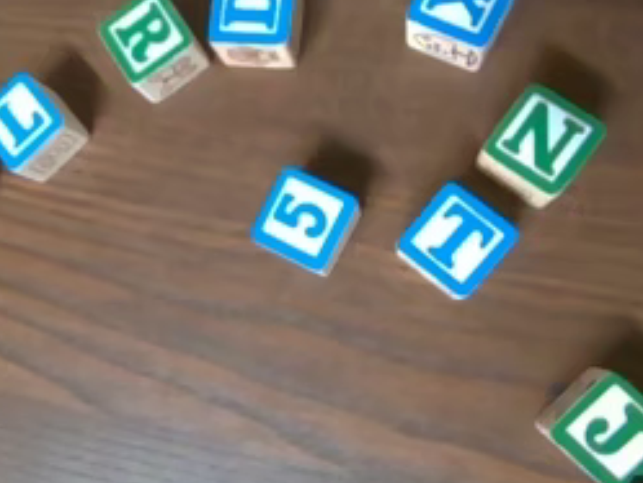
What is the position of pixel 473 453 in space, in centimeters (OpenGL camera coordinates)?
(5.5, -7.9, -32.5)

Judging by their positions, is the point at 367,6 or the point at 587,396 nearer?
the point at 587,396

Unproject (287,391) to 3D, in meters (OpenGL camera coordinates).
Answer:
(-0.014, -0.059, -0.333)

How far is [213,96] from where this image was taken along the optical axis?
34.7cm

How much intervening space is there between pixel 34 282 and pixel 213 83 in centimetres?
11.4

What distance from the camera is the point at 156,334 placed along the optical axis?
1.115ft

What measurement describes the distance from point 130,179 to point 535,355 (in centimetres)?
17.3

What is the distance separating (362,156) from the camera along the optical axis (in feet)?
1.112

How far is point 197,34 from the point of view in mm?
350

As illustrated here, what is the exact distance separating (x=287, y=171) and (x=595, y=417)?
0.132 m

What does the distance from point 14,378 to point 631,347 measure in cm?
24.2

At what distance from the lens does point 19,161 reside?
12.64 inches

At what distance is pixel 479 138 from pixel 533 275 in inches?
2.18

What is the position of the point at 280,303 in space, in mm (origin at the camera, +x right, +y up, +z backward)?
(-18, -25, -337)

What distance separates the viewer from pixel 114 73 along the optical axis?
35.2cm

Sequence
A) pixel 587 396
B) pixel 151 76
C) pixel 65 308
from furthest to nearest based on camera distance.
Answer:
pixel 65 308
pixel 151 76
pixel 587 396

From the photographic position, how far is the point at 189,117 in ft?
1.140

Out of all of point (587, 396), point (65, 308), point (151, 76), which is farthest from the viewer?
point (65, 308)

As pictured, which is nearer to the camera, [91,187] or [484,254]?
[484,254]

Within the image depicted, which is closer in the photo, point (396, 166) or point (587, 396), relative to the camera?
point (587, 396)

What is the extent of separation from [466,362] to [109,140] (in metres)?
0.170

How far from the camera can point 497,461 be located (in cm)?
32.4

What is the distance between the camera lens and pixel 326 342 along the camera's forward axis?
1.093 ft
